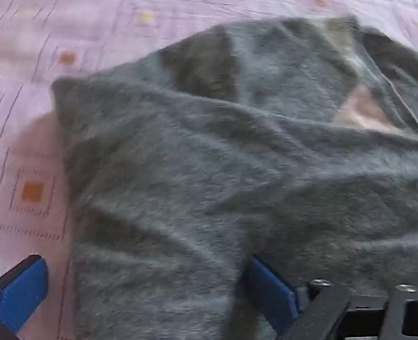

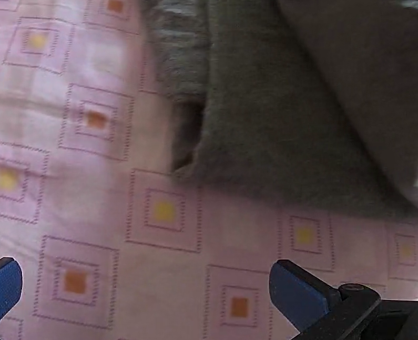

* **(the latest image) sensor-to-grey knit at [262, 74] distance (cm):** 22.4
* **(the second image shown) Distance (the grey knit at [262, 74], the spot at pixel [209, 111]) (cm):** 4.3
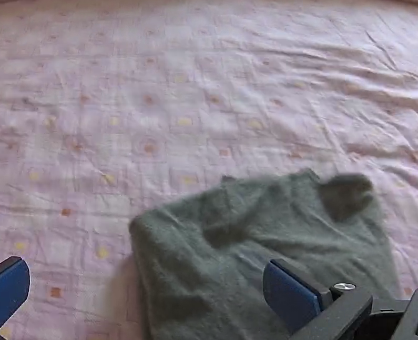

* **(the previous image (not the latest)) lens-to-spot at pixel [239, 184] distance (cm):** 20.6
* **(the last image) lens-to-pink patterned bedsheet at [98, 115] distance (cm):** 45.1
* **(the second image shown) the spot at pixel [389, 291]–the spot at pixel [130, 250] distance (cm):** 15.5
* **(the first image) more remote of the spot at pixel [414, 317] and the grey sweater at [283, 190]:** grey sweater at [283, 190]
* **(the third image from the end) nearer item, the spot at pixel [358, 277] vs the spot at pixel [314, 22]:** spot at pixel [358, 277]
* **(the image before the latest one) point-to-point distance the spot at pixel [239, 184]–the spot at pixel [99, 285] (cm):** 8.8
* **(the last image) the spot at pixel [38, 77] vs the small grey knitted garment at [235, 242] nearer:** small grey knitted garment at [235, 242]
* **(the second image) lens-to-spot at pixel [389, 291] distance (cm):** 21.2
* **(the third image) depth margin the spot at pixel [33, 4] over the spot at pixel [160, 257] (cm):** 37.8
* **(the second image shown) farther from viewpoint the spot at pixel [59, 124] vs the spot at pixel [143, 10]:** spot at pixel [143, 10]
